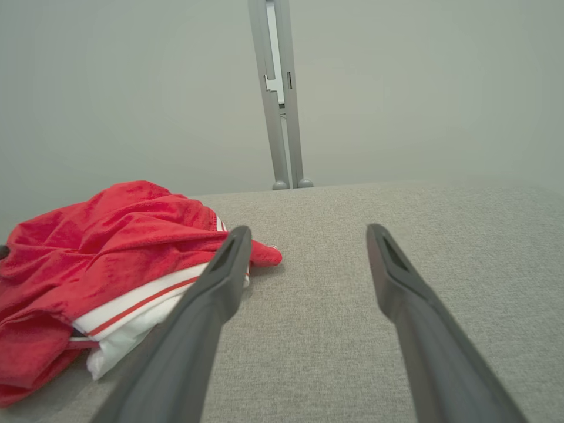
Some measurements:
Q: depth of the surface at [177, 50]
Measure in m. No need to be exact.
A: The z-distance from the camera to the surface at [177, 50] is 0.63 meters.
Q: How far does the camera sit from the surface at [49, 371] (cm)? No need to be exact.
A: From the viewpoint of this photo, the surface at [49, 371] is 20 centimeters away.
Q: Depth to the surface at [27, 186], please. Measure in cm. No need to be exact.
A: The surface at [27, 186] is at a depth of 81 centimeters.
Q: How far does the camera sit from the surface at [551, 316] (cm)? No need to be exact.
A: The surface at [551, 316] sits 20 centimeters from the camera.
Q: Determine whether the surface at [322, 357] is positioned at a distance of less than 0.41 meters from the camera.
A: yep
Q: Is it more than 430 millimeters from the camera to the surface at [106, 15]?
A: yep
